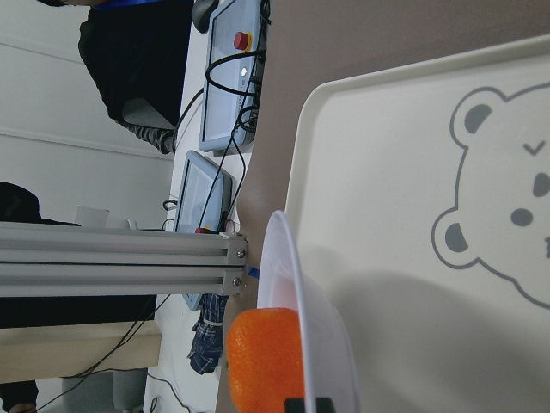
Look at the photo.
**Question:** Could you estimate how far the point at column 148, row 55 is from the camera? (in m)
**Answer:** 1.33 m.

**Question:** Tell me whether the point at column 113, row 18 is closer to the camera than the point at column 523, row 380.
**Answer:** No.

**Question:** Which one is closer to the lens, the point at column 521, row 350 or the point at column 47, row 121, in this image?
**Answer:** The point at column 521, row 350.

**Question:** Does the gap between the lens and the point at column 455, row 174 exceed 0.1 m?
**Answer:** Yes.

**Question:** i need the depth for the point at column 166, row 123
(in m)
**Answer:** 1.46 m.

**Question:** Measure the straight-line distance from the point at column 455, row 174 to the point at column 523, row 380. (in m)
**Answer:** 0.11 m.

